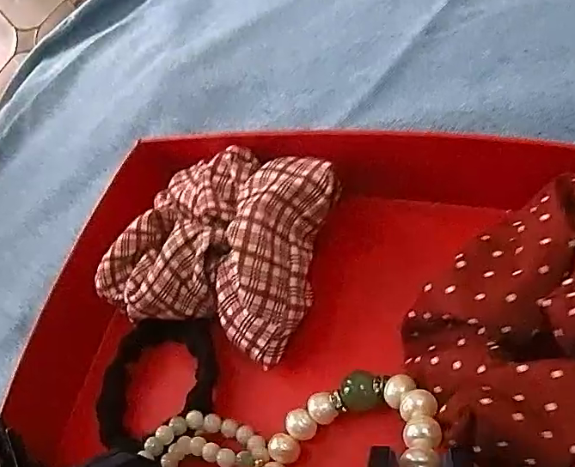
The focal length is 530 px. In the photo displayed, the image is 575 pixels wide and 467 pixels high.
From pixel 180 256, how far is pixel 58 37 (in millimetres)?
447

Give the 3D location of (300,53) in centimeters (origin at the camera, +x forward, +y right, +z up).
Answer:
(27.5, 0.3, 9.7)

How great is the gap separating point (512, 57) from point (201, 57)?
0.191 metres

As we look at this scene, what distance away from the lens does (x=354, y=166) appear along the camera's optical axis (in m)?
0.178

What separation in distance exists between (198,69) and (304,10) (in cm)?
7.2

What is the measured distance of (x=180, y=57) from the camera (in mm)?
333

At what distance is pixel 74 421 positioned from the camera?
0.196 m

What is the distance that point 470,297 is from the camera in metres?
0.122

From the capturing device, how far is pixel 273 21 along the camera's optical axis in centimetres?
31.2

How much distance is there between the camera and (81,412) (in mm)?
197

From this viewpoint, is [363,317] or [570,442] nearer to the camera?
[570,442]

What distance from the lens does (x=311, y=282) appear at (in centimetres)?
17.8

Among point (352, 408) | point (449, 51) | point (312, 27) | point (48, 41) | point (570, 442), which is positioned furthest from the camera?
point (48, 41)

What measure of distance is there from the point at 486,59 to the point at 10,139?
39.5 centimetres

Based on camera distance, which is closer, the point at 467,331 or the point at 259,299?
the point at 467,331

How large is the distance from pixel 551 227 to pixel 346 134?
73 millimetres

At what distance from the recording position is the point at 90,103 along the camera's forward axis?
14.68 inches

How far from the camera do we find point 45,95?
43.3 cm

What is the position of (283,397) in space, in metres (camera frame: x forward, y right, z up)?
(0.159, -0.002, -0.051)

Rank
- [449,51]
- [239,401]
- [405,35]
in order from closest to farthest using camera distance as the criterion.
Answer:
1. [239,401]
2. [449,51]
3. [405,35]

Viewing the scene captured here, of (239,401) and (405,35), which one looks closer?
(239,401)

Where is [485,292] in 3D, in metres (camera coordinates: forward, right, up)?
(0.121, 0.048, -0.014)

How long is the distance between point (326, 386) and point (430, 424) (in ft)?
0.133
